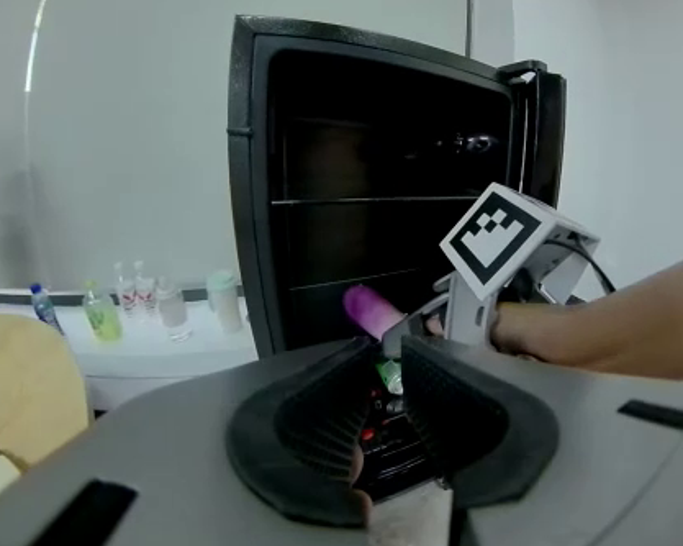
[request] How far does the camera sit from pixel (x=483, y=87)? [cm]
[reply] About 21.9 centimeters.
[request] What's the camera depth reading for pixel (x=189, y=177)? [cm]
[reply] About 70.3 centimeters.
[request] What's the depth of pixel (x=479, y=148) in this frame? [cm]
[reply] About 29.4 centimeters.
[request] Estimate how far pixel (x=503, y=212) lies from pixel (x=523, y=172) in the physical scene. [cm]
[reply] About 22.1 centimeters.
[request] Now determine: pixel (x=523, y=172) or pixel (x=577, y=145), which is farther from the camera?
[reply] Pixel (x=577, y=145).
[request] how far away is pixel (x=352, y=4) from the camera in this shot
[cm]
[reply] About 54.9 centimeters.
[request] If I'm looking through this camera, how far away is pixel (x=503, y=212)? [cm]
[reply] About 13.2 centimeters.
